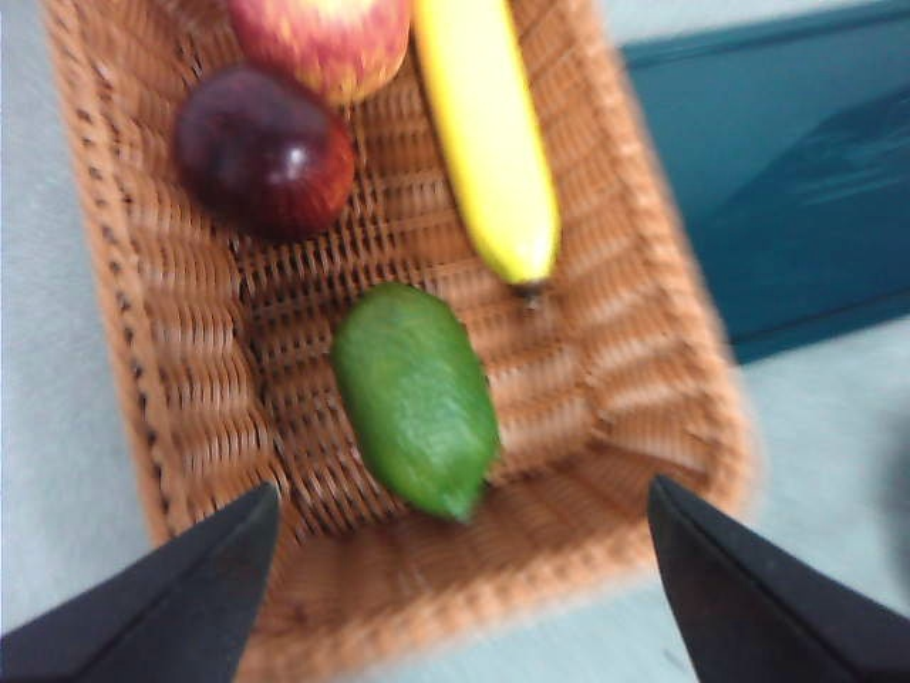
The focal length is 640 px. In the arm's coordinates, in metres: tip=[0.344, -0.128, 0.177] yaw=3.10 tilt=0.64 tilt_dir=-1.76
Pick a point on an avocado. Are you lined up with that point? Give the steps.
Avocado: pixel (415, 403)
Spot straight below the gripper: (438, 509)
Error right in the image ≈ -0.008 m
Error up in the image ≈ 0.034 m
Image right, in the arm's axes = (cos(yaw), sin(yaw)) = (cos(3.10), sin(3.10)) = (-0.999, 0.042)
Image up, in the arm's axes = (-sin(yaw), cos(yaw)) = (-0.042, -0.999)
Move = error right × image right + error up × image up = -0.008 × (-0.999, 0.042) + 0.034 × (-0.042, -0.999) = (0.007, -0.034) m
Goal = tip + move = (0.344, -0.128) + (0.007, -0.034) = (0.351, -0.162) m
Distance to move = √(0.007² + (-0.034)²) = 0.035 m
Lined up (within 0.02 m)? 0.035 ≥ 0.02, so no
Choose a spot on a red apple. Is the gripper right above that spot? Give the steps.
Red apple: pixel (320, 34)
Spot straight below the gripper: (438, 509)
Error right in the image ≈ -0.045 m
Error up in the image ≈ 0.163 m
Image right, in the arm's axes = (cos(yaw), sin(yaw)) = (cos(3.10), sin(3.10)) = (-0.999, 0.042)
Image up, in the arm's axes = (-sin(yaw), cos(yaw)) = (-0.042, -0.999)
Move = error right × image right + error up × image up = -0.045 × (-0.999, 0.042) + 0.163 × (-0.042, -0.999) = (0.038, -0.165) m
Goal = tip + move = (0.344, -0.128) + (0.038, -0.165) = (0.382, -0.293) m
Distance to move = √(0.038² + (-0.165)²) = 0.169 m
Lined up (within 0.02 m)? 0.169 ≥ 0.02, so no
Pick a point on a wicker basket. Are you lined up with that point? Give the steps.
Wicker basket: pixel (144, 357)
Spot straight below the gripper: (438, 509)
Error right in the image ≈ -0.095 m
Error up in the image ≈ 0.046 m
Image right, in the arm's axes = (cos(yaw), sin(yaw)) = (cos(3.10), sin(3.10)) = (-0.999, 0.042)
Image up, in the arm's axes = (-sin(yaw), cos(yaw)) = (-0.042, -0.999)
Move = error right × image right + error up × image up = -0.095 × (-0.999, 0.042) + 0.046 × (-0.042, -0.999) = (0.093, -0.050) m
Goal = tip + move = (0.344, -0.128) + (0.093, -0.050) = (0.437, -0.178) m
Distance to move = √(0.093² + (-0.050)²) = 0.106 m
Lined up (within 0.02 m)? 0.106 ≥ 0.02, so no
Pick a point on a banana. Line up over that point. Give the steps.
Banana: pixel (484, 143)
Spot straight below the gripper: (438, 509)
Error right in the image ≈ 0.016 m
Error up in the image ≈ 0.139 m
Image right, in the arm's axes = (cos(yaw), sin(yaw)) = (cos(3.10), sin(3.10)) = (-0.999, 0.042)
Image up, in the arm's axes = (-sin(yaw), cos(yaw)) = (-0.042, -0.999)
Move = error right × image right + error up × image up = 0.016 × (-0.999, 0.042) + 0.139 × (-0.042, -0.999) = (-0.022, -0.138) m
Goal = tip + move = (0.344, -0.128) + (-0.022, -0.138) = (0.322, -0.266) m
Distance to move = √((-0.022)² + (-0.138)²) = 0.140 m
Lined up to begin with (within 0.02 m)? 0.140 ≥ 0.02, so no
